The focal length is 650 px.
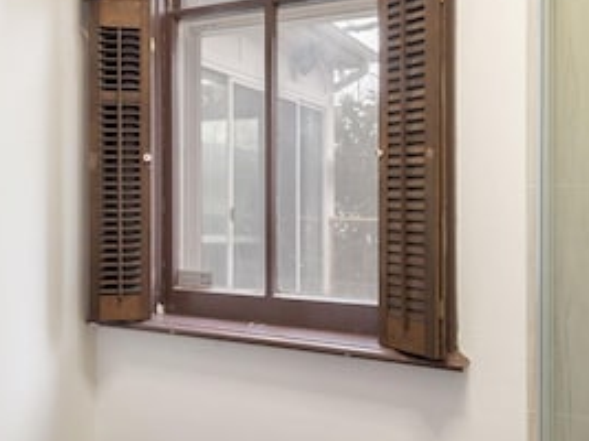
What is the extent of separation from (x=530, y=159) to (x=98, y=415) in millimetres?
1394

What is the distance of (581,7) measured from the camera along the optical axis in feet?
4.46

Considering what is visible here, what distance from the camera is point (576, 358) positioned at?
1.41m

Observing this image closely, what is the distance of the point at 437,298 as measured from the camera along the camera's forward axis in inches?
57.0

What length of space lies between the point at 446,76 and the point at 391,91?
0.13 meters

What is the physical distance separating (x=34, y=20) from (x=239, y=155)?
0.66 m

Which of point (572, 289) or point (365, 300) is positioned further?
point (365, 300)

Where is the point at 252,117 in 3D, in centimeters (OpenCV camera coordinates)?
(-12, -29, 183)

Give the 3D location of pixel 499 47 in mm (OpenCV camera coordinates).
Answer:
(434, -372, 1408)

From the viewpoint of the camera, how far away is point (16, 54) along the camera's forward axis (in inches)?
62.7

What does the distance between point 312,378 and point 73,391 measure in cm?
71

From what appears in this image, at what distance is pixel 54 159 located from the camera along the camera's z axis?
5.67 feet

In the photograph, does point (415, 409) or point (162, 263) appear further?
point (162, 263)

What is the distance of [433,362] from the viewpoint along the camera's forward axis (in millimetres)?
1472

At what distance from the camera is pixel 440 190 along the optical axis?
145 centimetres

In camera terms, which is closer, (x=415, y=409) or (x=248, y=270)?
(x=415, y=409)

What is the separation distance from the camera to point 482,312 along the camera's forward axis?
1466mm

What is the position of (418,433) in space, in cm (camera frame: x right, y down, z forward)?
(28, 49, 154)

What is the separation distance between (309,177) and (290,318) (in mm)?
383

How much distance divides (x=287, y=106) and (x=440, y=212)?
0.56 metres

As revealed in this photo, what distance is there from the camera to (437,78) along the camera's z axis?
143cm
